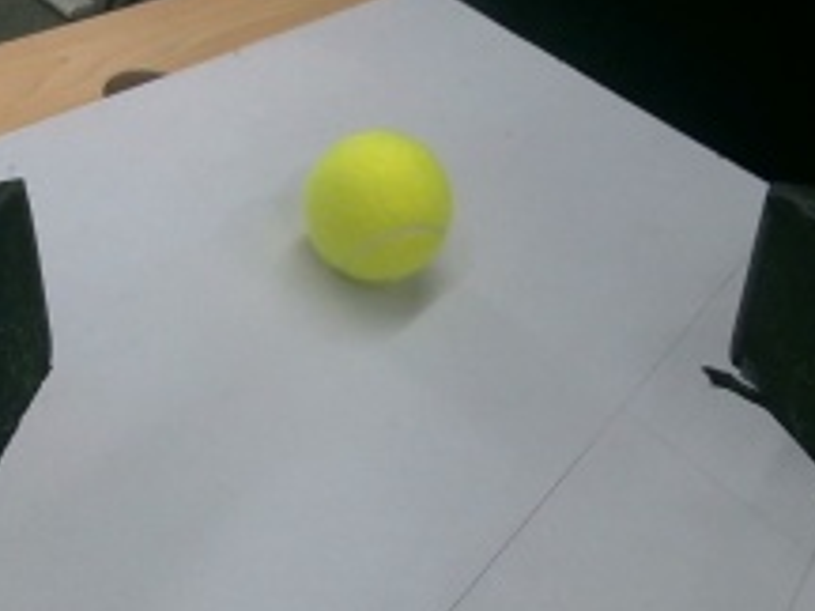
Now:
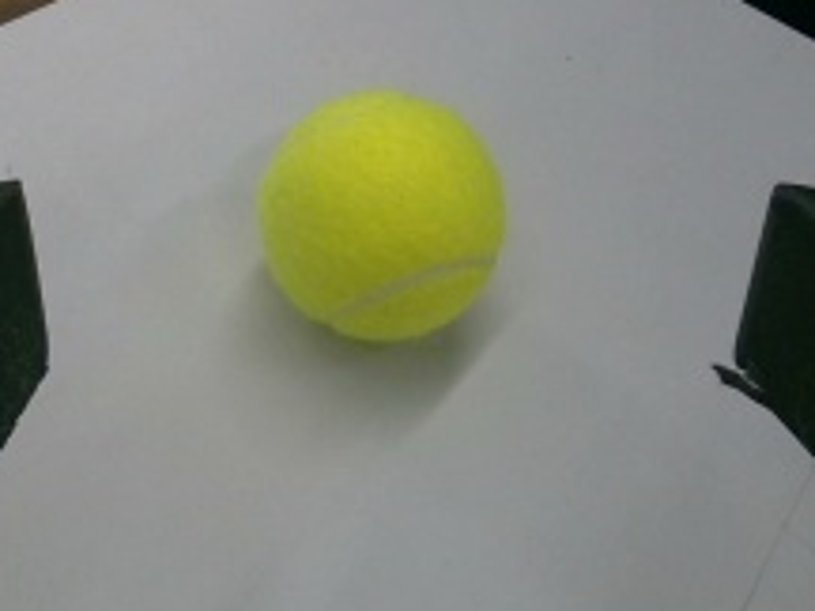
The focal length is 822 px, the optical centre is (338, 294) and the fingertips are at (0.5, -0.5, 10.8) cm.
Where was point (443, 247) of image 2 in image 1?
[412, 214]
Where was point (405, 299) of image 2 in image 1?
[387, 247]
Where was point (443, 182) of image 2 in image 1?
[414, 177]
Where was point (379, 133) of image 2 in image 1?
[378, 149]
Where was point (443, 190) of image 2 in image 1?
[413, 182]
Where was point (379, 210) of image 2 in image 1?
[375, 190]
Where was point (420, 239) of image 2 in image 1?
[399, 208]
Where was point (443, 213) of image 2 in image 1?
[413, 195]
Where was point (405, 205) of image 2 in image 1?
[390, 188]
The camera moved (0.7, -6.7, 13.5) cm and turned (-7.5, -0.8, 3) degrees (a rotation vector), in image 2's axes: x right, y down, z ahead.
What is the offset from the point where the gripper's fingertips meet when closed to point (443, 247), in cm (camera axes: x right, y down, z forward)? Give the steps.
Match in image 1: (412, 214)
Lens distortion: small
Without the rotation = (412, 214) rotated by (7.5, 0.8, -3) degrees = (418, 99)
Parallax in y = 99 - 247 = -148 px
Pixels from centre = 99 - 294 = -195 px
Depth = (focal length · move down - pixels from centre · move ahead) / parallax = (822 · (-6.7) - (-195) · 13.5) / (-148) = (-5507.4 - (-2632.5)) / (-148) = -2874.9 / (-148) = 19.4 cm
Right of the camera = (x - centre x) · depth / focal length = (443 - 338) · 19.4 / 822 = 2.5 cm
Down from the camera = (y - centre y) · depth / focal length = (247 - 294) · 19.4 / 822 = -1.1 cm
Offset = (right, down, depth) - fingertips = (2.5, -1.1, 19.4) - (0.5, -0.5, 10.8) = (2.0, -0.6, 8.6) cm
If I closed now, would that point be between the fingertips? no
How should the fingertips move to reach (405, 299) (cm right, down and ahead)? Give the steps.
Match in image 1: (387, 247)
Lens distortion: small
Without the rotation = (387, 247) rotated by (7.5, 0.8, -3) degrees = (394, 135)
Parallax in y = 135 - 299 = -164 px
Pixels from centre = 135 - 294 = -159 px
Depth = (focal length · move down - pixels from centre · move ahead) / parallax = (822 · (-6.7) - (-159) · 13.5) / (-164) = (-5507.4 - (-2146.5)) / (-164) = -3360.9 / (-164) = 20.5 cm
Right of the camera = (x - centre x) · depth / focal length = (405 - 338) · 20.5 / 822 = 1.7 cm
Down from the camera = (y - centre y) · depth / focal length = (299 - 294) · 20.5 / 822 = 0.1 cm
Offset = (right, down, depth) - fingertips = (1.7, 0.1, 20.5) - (0.5, -0.5, 10.8) = (1.2, 0.6, 9.7) cm
If I closed now, would that point be between the fingertips? no
